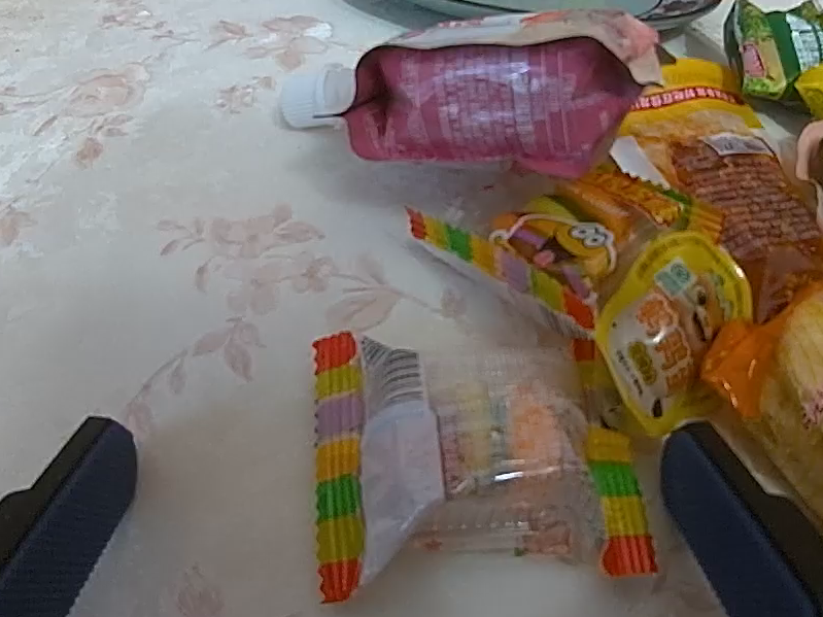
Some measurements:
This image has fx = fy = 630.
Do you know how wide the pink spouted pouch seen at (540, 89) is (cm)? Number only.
3.0

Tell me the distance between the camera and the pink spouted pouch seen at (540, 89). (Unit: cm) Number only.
11.5

